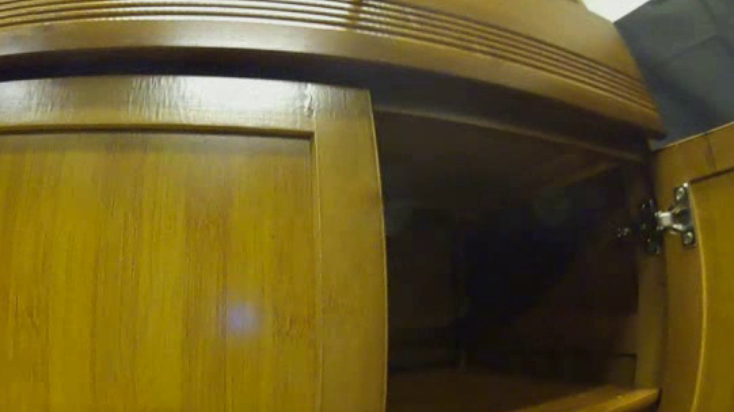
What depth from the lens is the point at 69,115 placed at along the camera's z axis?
0.536 feet

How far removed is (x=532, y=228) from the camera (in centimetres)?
48.8

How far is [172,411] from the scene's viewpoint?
14.8cm

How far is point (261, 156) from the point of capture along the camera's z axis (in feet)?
0.64

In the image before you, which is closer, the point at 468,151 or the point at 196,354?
the point at 196,354

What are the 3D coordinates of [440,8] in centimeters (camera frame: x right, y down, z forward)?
(5.8, -14.7, 26.1)

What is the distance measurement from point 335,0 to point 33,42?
16.9cm

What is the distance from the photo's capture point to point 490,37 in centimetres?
26.9

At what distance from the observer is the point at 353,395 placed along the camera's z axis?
7.12 inches

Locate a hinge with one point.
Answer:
(666, 221)

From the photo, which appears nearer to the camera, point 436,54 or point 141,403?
point 141,403

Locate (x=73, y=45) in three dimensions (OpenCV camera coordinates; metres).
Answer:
(-0.134, -0.096, 0.164)

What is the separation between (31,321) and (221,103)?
0.14 meters

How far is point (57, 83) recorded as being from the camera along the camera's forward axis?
16.5cm

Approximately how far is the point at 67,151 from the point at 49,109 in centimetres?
2.9

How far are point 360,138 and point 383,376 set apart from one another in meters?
0.13

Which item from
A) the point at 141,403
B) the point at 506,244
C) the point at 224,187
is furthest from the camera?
the point at 506,244

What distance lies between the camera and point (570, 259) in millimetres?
421
